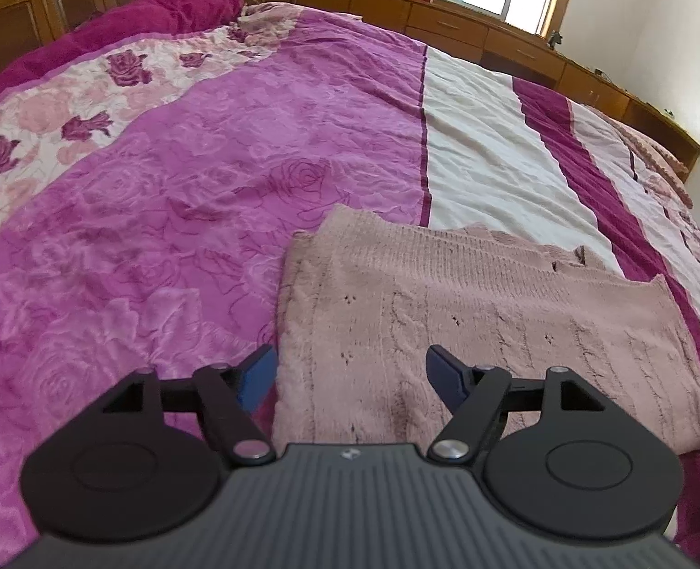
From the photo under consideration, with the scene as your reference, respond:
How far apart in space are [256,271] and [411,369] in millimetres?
130

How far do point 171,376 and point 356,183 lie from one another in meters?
0.27

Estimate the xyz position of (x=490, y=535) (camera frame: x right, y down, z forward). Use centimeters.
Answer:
(2.1, 3.9, 3.8)

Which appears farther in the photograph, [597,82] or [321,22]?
[597,82]

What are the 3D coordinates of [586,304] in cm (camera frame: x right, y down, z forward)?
(24.2, 2.4, 28.6)

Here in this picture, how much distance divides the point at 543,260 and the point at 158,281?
0.36 m

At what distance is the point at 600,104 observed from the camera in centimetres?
169.1

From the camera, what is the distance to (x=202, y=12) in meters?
0.72

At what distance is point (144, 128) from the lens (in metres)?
0.37

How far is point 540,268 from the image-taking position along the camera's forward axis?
310 millimetres

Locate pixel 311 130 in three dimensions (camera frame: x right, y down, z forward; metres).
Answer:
(-0.054, -0.213, 0.434)

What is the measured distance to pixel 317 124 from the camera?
45.3cm

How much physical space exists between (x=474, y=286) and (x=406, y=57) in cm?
82.0

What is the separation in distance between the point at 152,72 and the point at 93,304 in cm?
62.2

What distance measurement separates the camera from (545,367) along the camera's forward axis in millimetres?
216

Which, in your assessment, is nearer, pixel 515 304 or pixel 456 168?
pixel 515 304

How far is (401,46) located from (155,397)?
1123 millimetres

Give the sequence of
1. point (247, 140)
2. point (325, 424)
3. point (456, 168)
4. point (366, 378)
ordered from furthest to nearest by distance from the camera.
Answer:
point (456, 168) → point (247, 140) → point (366, 378) → point (325, 424)

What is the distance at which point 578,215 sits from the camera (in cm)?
42.9

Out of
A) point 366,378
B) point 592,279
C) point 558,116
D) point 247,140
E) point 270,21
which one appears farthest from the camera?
point 270,21

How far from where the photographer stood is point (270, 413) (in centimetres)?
17.8

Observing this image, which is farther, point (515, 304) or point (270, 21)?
point (270, 21)

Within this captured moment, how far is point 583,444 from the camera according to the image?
0.05m
